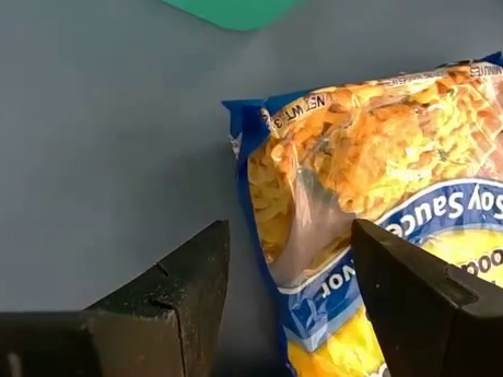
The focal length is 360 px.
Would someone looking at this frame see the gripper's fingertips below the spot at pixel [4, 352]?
No

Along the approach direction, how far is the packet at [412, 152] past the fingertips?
~0.014 m

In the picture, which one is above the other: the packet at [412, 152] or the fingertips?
The packet at [412, 152]

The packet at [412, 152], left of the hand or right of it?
Right

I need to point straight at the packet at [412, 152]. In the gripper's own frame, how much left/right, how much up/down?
Right by 0.037 m; up by 0.023 m

